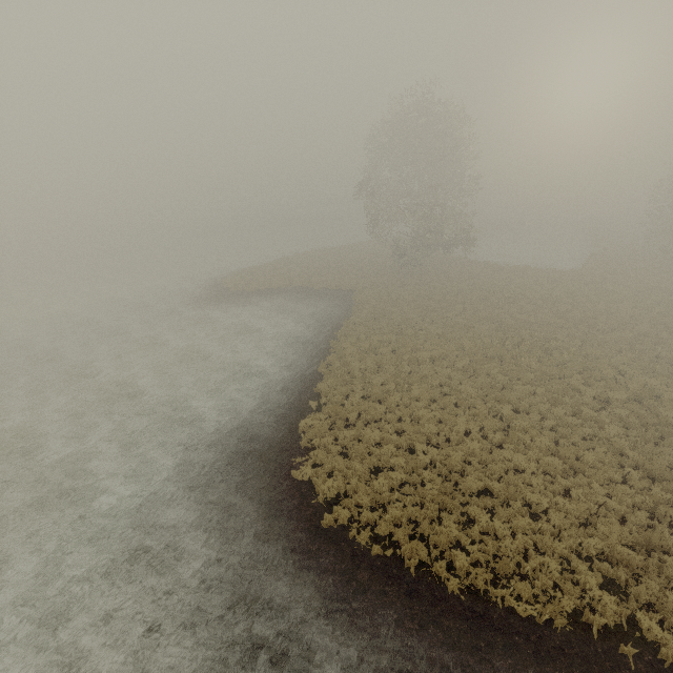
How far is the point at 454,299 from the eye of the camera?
3047 centimetres

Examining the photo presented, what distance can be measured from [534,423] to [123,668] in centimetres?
1647

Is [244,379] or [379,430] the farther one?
[244,379]

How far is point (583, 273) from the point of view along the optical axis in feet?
114

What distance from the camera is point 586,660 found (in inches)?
314

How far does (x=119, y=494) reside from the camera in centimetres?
1330

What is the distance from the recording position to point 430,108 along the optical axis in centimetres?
3105

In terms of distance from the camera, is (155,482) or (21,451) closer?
(155,482)

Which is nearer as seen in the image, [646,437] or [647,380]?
[646,437]

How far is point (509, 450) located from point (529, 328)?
13.7 m

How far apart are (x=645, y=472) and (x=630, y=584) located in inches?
194

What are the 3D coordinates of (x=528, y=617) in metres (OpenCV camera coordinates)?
(5.00, 7.33, 8.77)

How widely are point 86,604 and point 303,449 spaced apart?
816 cm

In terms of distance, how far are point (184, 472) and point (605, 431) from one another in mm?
17725

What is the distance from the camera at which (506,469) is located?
42.7ft

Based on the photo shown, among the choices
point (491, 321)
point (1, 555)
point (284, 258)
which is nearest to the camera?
point (1, 555)

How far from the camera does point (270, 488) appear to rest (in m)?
13.0

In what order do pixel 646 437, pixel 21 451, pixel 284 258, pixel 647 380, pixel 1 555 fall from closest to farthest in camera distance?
pixel 1 555 < pixel 646 437 < pixel 21 451 < pixel 647 380 < pixel 284 258

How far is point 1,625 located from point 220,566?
19.7 ft

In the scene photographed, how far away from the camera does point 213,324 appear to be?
2925 cm
